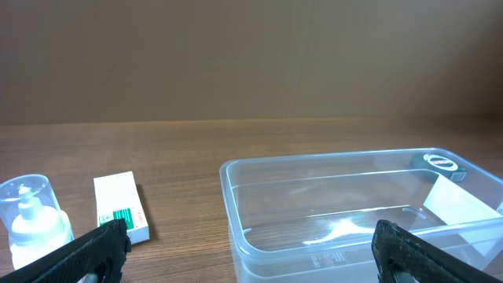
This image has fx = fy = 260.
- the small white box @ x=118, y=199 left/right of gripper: Left
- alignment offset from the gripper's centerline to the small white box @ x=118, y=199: Left: 16.9cm, down: 13.3cm
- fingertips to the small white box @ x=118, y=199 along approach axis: 18.4cm
